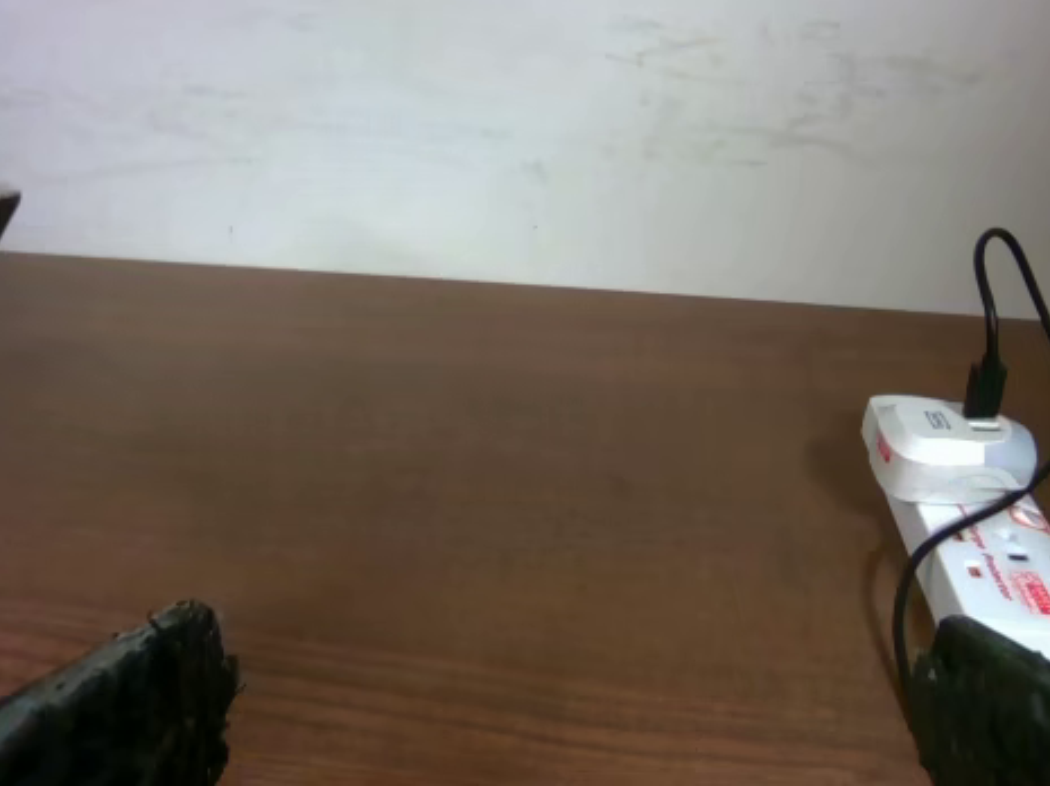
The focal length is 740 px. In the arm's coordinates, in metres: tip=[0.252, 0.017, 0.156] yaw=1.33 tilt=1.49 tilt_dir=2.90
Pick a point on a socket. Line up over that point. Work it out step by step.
Socket: pixel (1021, 579)
Going straight down, the gripper lands: below the picture
Error right in the picture ≈ 0.188 m
Error up in the picture ≈ 0.161 m
Picture right, in the arm's axes = (cos(yaw), sin(yaw)) = (cos(1.33), sin(1.33)) = (0.238, 0.971)
Picture up, in the arm's axes = (-sin(yaw), cos(yaw)) = (-0.971, 0.238)
Move = error right × picture right + error up × picture up = 0.188 × (0.238, 0.971) + 0.161 × (-0.971, 0.238) = (-0.112, 0.221) m
Goal = tip + move = (0.252, 0.017) + (-0.112, 0.221) = (0.140, 0.238) m
Distance to move = √((-0.112)² + 0.221²) = 0.248 m
Already lined up (within 0.02 m)? 0.248 ≥ 0.02, so no
